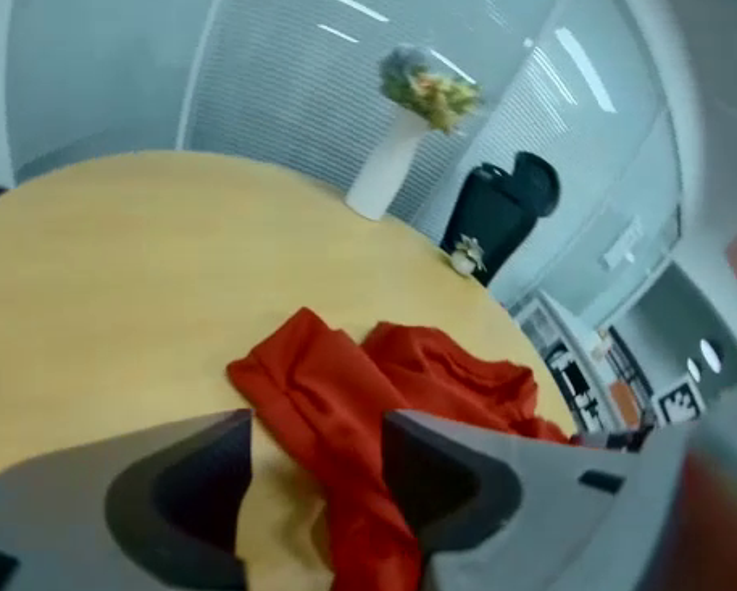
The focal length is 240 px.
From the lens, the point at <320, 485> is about 126 mm away.
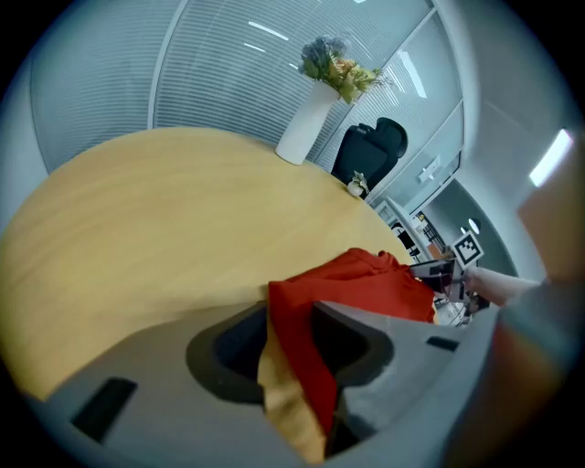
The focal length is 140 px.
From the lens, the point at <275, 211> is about 201 mm away.
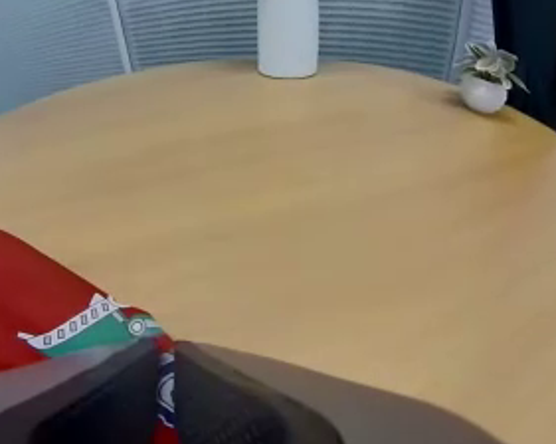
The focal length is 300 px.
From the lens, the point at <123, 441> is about 78 mm away.
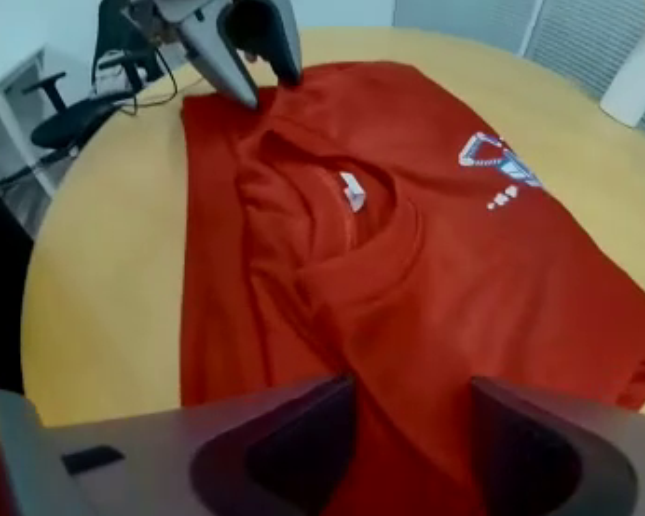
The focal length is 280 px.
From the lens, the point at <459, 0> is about 958 mm away.
